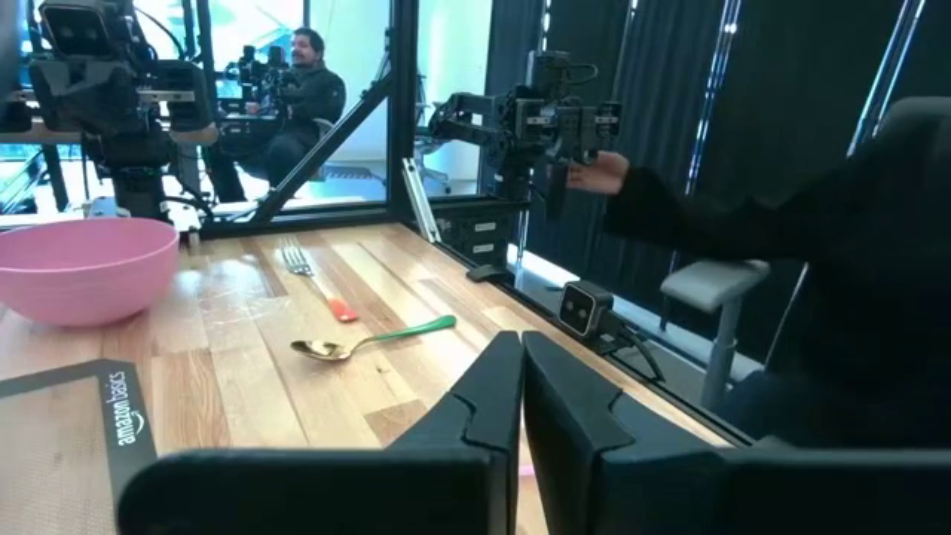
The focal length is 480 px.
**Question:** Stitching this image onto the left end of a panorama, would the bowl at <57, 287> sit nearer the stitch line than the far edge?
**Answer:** no

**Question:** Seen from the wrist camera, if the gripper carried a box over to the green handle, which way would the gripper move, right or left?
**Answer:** left

